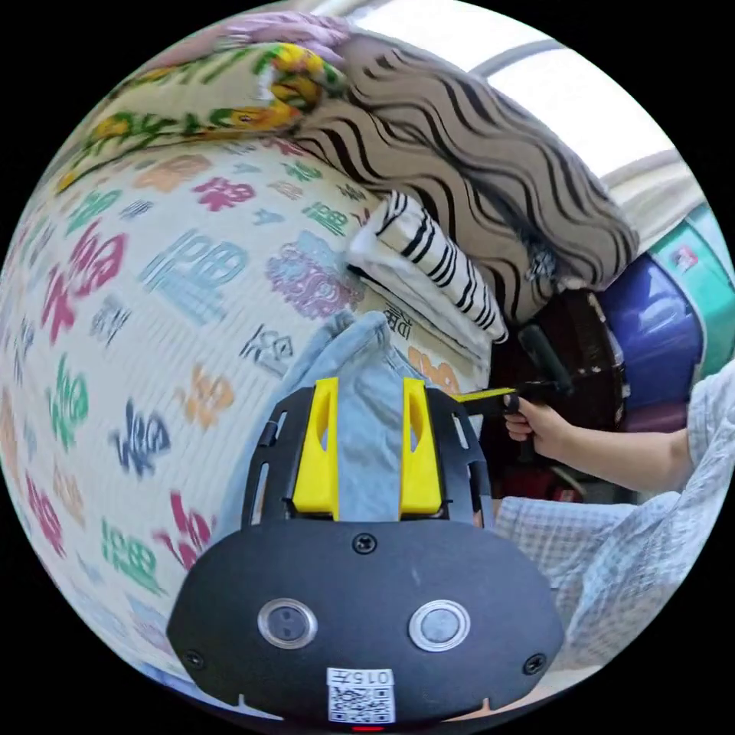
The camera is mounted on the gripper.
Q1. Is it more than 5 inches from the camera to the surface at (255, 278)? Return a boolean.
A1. True

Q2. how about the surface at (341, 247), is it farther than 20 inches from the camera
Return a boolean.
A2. False

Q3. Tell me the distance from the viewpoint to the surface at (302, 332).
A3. 11.4 inches

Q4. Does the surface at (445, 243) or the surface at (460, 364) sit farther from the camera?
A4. The surface at (460, 364)

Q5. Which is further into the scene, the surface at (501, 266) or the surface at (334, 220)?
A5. The surface at (501, 266)

